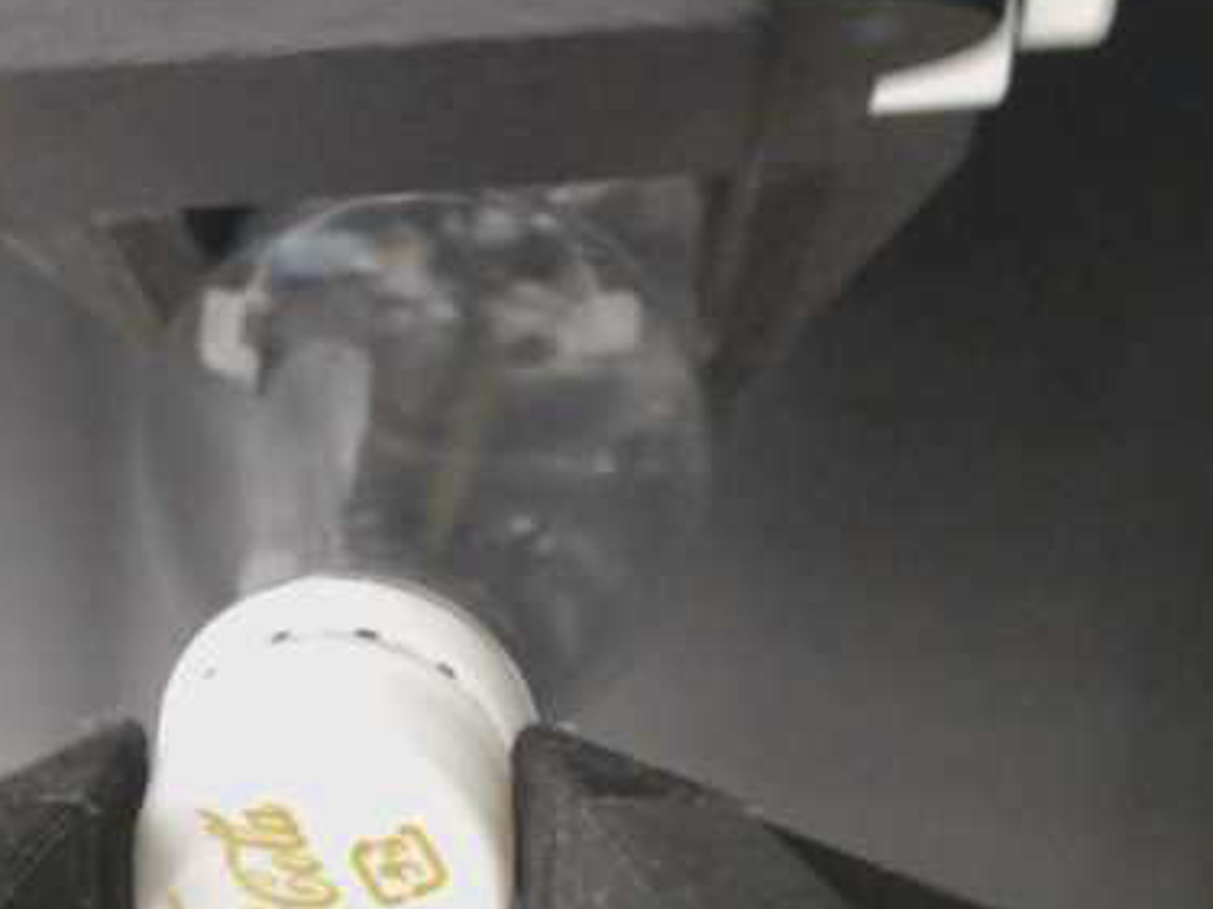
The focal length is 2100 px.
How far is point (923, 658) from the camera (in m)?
0.35
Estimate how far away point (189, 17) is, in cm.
13.2
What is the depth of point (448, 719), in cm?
15.3
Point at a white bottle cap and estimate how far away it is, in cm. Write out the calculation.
Position in the image: (331, 816)
Edge pixels: (147, 789), (513, 836)
Apparent span = √((513 − 147)² + (836 − 789)²) = 369 px
Actual span ≈ 2.7 cm
Depth = focal length × actual span / apparent span = 2100 × 2.7 / 369 = 15.4 cm
